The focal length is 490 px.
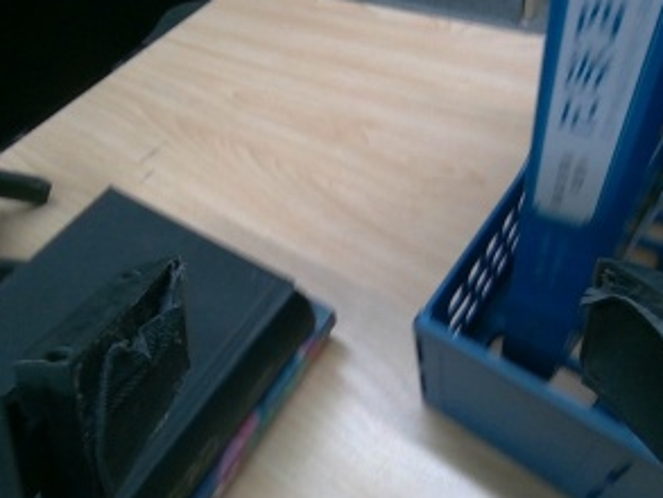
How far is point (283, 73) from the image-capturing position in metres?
0.469

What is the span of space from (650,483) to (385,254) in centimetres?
19.1

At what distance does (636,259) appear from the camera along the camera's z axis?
0.933 feet

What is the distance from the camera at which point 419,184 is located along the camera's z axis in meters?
0.354

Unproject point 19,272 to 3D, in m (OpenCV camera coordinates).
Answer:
(-0.169, 0.013, 0.266)

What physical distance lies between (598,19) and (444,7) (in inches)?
65.98

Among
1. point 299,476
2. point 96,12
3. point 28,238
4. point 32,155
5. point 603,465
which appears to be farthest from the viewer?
point 96,12

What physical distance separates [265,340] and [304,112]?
0.260m

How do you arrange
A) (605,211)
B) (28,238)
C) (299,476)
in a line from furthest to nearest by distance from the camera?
1. (28,238)
2. (299,476)
3. (605,211)

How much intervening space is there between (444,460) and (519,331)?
0.074 m

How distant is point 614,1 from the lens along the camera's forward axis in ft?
0.352

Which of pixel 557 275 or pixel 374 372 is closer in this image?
pixel 557 275

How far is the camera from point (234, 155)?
0.409 metres

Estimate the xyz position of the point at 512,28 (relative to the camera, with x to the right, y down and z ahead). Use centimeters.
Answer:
(54.3, -66.1, 145.5)

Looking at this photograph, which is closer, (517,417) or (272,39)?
(517,417)

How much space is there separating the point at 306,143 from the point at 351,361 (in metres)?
0.195

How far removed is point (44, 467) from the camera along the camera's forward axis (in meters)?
0.063

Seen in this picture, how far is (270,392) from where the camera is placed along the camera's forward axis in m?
0.247

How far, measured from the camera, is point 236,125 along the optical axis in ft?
1.421

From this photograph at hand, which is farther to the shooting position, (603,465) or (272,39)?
(272,39)

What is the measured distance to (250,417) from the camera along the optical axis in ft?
0.782

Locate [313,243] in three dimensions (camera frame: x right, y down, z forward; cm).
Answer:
(-1.2, -0.4, 33.8)

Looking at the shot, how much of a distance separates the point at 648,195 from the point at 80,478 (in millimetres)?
247
